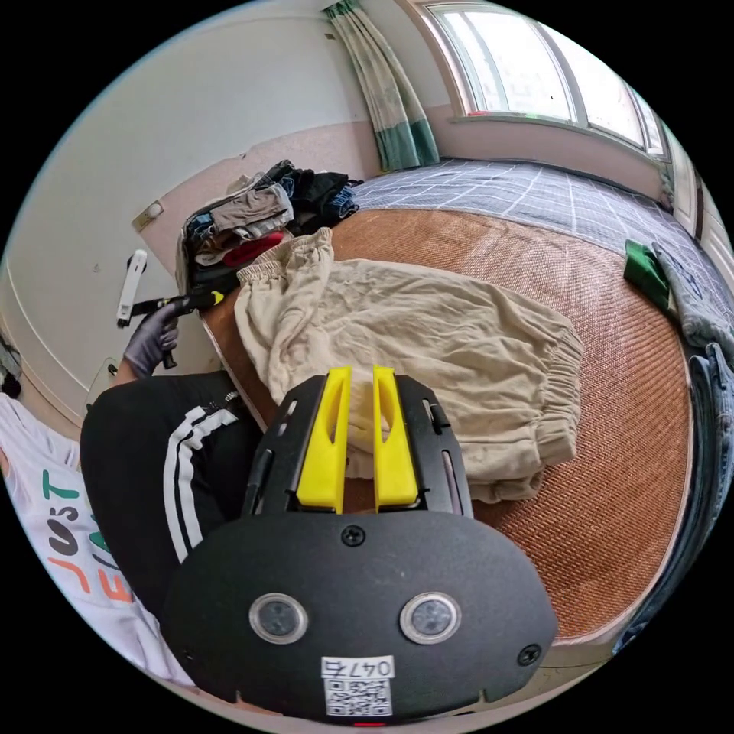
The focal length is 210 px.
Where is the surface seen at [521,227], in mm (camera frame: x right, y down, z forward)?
(339, -320, 336)

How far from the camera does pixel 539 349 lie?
16.1 centimetres

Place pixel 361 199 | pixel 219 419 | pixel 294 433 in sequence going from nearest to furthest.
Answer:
pixel 294 433, pixel 219 419, pixel 361 199

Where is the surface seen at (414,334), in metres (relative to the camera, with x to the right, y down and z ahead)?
(0.050, -0.041, 0.225)

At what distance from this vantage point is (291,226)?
1.812ft

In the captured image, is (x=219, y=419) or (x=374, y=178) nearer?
(x=219, y=419)

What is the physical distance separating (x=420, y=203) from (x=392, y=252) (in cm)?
32.6

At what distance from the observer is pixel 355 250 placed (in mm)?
436

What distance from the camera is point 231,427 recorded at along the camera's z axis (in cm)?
23.5

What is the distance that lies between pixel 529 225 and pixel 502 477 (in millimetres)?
532

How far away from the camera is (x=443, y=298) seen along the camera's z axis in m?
0.232

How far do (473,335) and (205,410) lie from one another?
1.005 ft

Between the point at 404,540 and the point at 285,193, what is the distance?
2.277 ft

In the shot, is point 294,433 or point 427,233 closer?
point 294,433

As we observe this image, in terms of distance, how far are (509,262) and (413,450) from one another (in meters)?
0.365

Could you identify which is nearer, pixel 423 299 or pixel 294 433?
pixel 294 433

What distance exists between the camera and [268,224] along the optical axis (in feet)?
1.439

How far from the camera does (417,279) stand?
0.860 feet

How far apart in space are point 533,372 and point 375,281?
0.233 m

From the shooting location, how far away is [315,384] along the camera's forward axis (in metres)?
0.104

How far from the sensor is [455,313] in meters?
0.218

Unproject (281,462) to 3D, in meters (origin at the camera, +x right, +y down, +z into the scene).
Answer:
(-0.030, 0.031, 0.067)

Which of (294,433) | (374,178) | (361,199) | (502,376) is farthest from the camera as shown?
(374,178)
